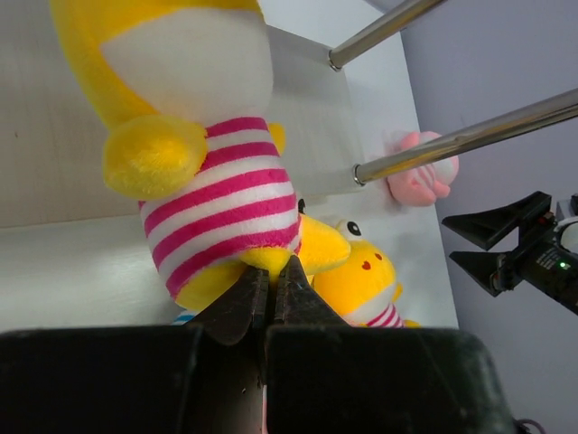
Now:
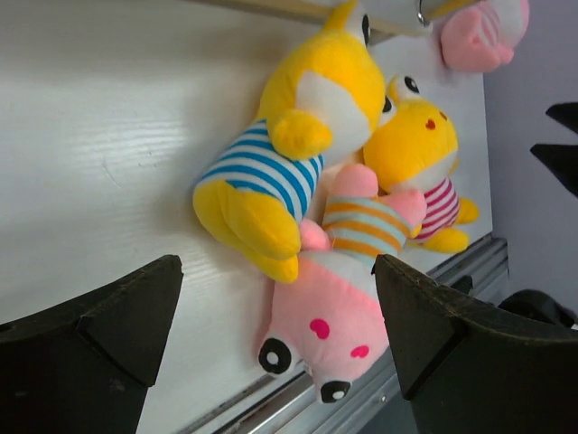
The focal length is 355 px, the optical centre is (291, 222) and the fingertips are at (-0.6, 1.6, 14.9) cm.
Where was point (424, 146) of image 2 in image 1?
[362, 284]
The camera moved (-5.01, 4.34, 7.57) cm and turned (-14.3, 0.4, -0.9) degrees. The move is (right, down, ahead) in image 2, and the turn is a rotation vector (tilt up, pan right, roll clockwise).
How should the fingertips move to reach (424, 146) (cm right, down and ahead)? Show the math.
Match in image 1: (362, 284)
Lens distortion: small
Corrected for the turn = (362, 284) rotated by (14.3, -0.4, 0.9) degrees = (358, 196)
Disparity in x = 358 − 424 = -66 px
Pixels from centre = 358 − 291 = 67 px
Depth = (focal length × move right − pixels from centre × move ahead) ÷ disparity = (355 × (-5.01) − 67 × 7.57) ÷ (-66) = (-1778.55 − 507.19) ÷ (-66) = -2285.74 ÷ (-66) = 34.6 cm
Right of the camera ≈ 13.2 cm
Down from the camera ≈ -7.5 cm
Offset = (right, down, depth) − fingertips = (13.2, -7.5, 34.6) − (-0.6, 1.6, 14.9) = (13.8, -9.1, 19.7) cm
Would closing now pinch that exact spot? no
